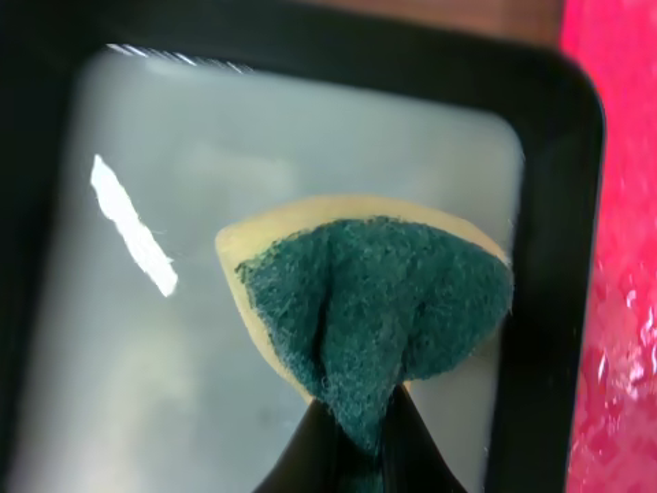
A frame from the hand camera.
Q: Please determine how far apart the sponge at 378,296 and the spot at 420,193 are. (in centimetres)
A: about 9.8 centimetres
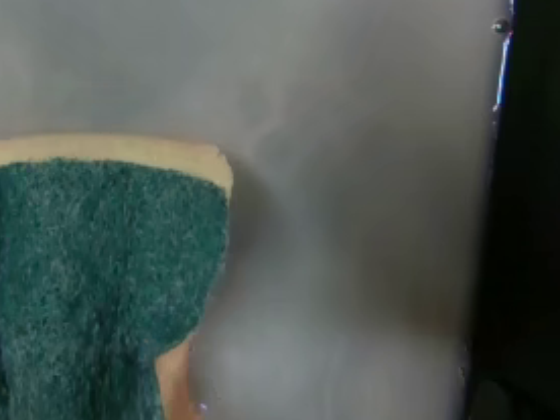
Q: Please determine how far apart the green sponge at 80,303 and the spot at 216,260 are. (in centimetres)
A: about 2.4 centimetres
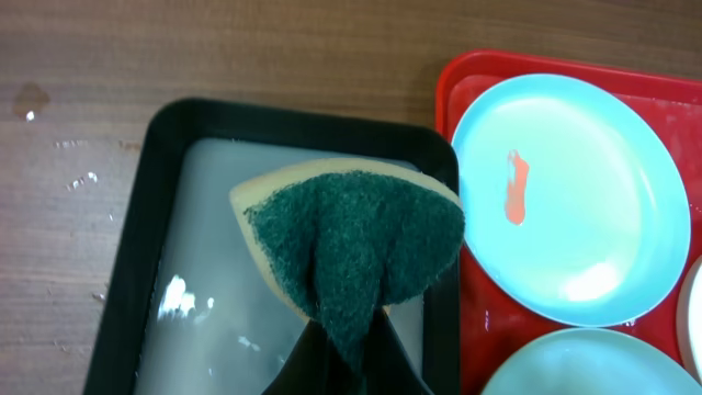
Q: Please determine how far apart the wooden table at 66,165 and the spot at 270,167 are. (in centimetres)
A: about 13.3 centimetres
